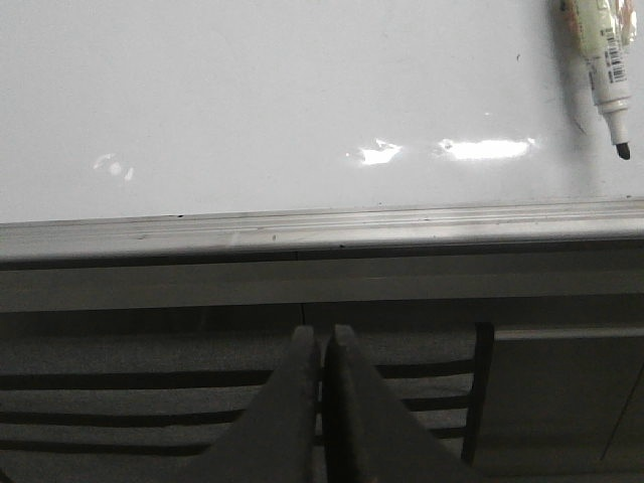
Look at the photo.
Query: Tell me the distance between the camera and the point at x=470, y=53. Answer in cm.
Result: 24cm.
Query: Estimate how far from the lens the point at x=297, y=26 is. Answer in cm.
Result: 25cm.
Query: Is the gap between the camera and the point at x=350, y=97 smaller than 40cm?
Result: Yes.
